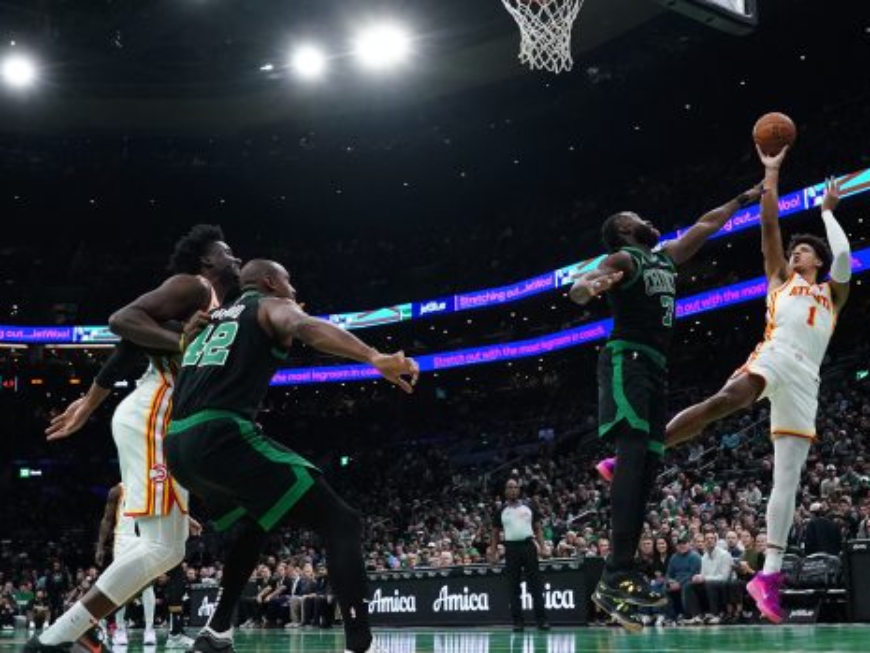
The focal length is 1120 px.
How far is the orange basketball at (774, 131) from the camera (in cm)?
681.2
